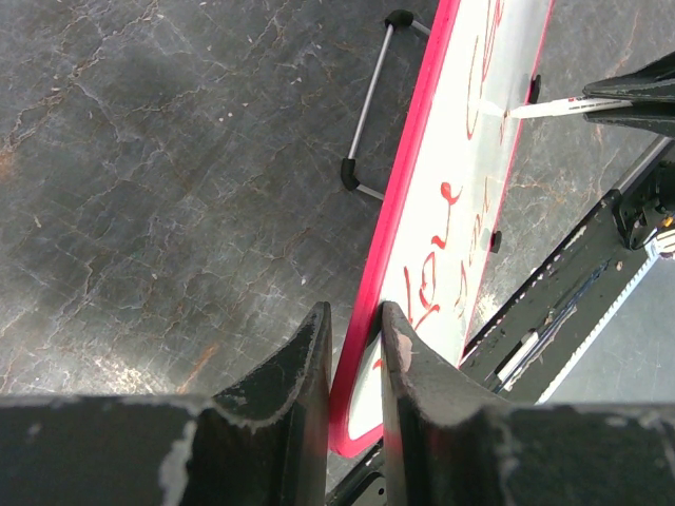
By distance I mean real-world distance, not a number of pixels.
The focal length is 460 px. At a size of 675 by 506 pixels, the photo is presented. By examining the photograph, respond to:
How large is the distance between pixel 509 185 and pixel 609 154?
0.175 metres

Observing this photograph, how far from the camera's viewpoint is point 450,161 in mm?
188

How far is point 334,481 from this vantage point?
1.250 ft

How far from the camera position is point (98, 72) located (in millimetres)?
284

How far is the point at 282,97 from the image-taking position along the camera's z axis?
33.7cm

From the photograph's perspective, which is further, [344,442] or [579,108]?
[579,108]

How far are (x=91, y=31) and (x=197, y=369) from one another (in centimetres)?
22.5

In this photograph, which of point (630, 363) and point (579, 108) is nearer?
point (579, 108)

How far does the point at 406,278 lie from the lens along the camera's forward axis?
16.3 cm

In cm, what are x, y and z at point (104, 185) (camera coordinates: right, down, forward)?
(-14.4, -4.2, 29.0)

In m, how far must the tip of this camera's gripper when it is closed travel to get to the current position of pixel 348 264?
0.224

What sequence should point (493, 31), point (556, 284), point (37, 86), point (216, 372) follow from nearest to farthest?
point (493, 31)
point (37, 86)
point (216, 372)
point (556, 284)

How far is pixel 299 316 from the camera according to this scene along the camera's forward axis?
356 millimetres

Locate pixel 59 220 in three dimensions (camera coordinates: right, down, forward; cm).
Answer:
(-16.6, -1.9, 28.0)

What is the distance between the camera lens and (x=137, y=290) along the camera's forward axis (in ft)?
0.991

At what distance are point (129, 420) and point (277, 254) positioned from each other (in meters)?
0.311

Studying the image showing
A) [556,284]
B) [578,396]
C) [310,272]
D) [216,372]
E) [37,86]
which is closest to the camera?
[37,86]

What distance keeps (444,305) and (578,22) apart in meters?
0.422

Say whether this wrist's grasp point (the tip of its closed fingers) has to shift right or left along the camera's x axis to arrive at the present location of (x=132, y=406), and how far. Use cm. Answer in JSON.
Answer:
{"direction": "left", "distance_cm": 2.2}

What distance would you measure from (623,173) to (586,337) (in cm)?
20.9

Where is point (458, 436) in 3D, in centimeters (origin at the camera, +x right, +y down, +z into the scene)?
(0.9, 1.3, 3.2)

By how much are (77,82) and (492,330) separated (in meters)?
0.401

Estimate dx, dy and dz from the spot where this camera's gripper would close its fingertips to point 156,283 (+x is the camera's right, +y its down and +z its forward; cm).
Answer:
(-12.5, 0.1, 15.8)

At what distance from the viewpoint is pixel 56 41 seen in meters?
0.273

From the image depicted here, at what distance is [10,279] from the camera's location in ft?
0.889

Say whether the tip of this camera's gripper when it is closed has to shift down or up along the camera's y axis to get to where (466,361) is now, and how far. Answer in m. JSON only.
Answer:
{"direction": "down", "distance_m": 0.087}
